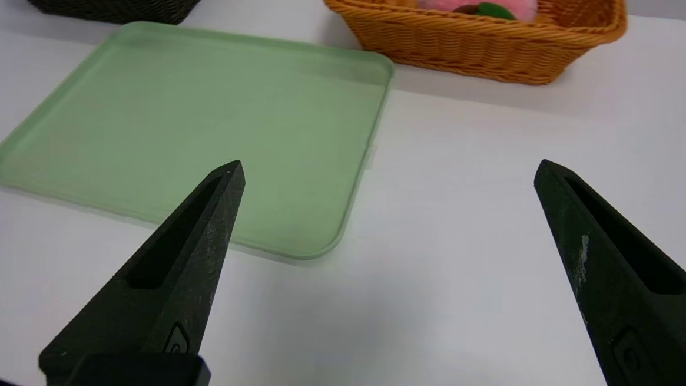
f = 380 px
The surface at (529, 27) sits 13.2 inches from the camera.
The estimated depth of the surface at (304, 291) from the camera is 12.3 inches.
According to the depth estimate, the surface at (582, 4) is 16.2 inches from the camera.
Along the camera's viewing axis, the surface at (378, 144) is 15.2 inches out.
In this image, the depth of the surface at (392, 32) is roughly 15.7 inches.
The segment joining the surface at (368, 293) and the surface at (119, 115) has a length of 13.5 inches.
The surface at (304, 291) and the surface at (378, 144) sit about 6.4 inches from each other.
